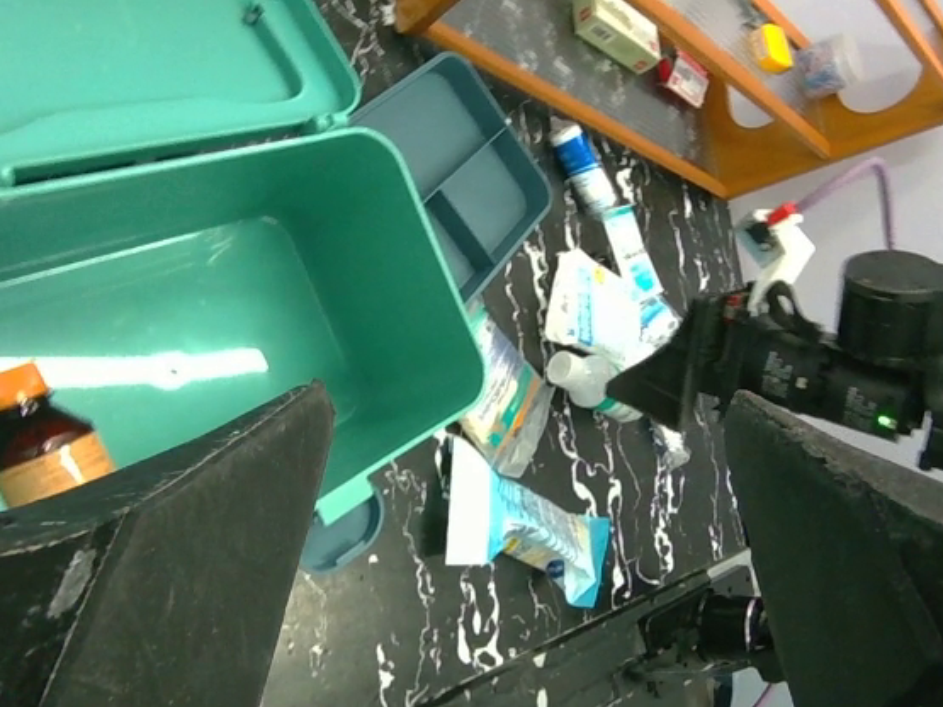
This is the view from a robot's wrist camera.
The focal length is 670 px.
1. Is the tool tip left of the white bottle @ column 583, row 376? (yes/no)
Yes
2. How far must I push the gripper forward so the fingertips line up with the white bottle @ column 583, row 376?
0.239 m
